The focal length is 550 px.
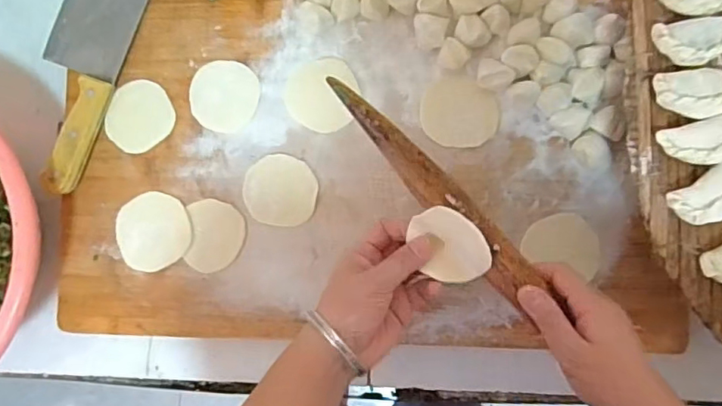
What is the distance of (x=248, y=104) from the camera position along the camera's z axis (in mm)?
508

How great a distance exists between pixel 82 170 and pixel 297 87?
0.707ft

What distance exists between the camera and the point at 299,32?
50.8cm

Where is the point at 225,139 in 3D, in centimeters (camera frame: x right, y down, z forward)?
(-12.7, -5.9, 51.1)

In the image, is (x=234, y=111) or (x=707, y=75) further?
(x=234, y=111)

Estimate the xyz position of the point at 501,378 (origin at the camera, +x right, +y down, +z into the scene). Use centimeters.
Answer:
(13.1, 16.3, 52.3)

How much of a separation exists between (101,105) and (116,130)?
2.7 centimetres

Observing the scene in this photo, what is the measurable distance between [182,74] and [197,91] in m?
0.022

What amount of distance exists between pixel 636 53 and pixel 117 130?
1.458 feet

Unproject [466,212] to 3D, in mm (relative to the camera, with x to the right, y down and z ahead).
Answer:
(76, 7, 397)

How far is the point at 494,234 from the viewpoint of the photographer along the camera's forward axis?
0.399m

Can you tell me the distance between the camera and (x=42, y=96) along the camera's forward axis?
55.7cm

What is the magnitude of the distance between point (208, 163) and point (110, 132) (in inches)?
3.83

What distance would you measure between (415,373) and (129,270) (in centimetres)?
28.6

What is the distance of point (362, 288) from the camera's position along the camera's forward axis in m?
0.403

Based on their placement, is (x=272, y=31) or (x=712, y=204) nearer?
(x=712, y=204)

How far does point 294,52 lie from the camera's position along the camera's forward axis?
20.00 inches

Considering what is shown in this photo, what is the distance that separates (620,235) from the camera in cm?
48.2

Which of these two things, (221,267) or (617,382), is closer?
(617,382)

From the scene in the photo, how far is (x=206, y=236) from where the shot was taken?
50.8 cm

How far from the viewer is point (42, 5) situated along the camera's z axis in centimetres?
55.4
